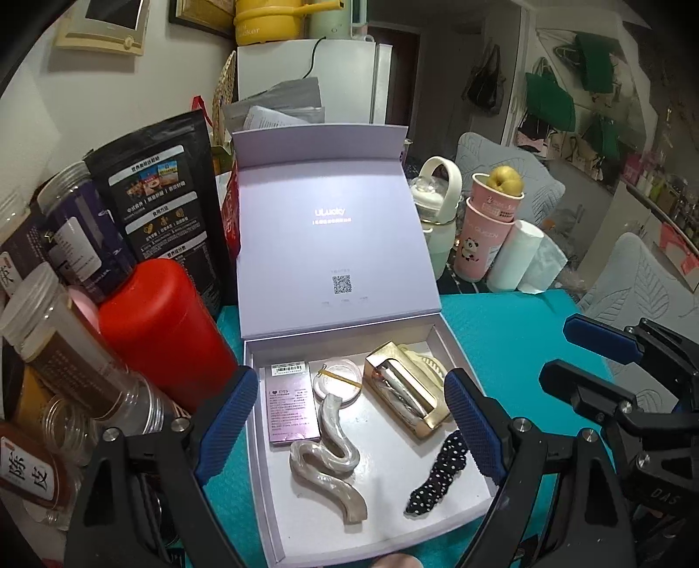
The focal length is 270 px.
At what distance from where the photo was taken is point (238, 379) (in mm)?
99

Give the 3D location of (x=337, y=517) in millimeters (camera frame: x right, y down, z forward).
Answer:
(-9, 206, 185)

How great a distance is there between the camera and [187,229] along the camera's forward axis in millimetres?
245

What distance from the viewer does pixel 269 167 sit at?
12.23 inches

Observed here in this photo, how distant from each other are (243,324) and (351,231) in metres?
0.157

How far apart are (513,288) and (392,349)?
29.7 centimetres

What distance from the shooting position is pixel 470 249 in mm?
398

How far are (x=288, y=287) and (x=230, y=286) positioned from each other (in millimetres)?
110

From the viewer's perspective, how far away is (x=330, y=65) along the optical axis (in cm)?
62.1

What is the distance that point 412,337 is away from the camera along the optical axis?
32.1 centimetres

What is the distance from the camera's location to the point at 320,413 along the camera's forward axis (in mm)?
250

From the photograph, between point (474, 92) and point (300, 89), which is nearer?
point (300, 89)

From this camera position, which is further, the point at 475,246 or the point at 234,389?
the point at 475,246

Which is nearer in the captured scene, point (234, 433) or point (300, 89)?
point (234, 433)

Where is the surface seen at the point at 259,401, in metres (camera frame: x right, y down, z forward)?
(-0.094, 0.112, 0.258)

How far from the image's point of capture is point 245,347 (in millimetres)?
254

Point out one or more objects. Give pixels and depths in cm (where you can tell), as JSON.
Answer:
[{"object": "red canister", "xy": [162, 323], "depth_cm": 16.8}, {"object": "jars", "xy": [70, 350]}, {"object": "pearly wavy clip", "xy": [328, 463], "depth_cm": 19.6}, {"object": "purple carton", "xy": [291, 402], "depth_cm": 25.4}, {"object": "round pink compact", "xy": [339, 382], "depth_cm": 27.7}, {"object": "gold case", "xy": [406, 393], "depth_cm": 24.4}]

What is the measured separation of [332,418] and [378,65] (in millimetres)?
970
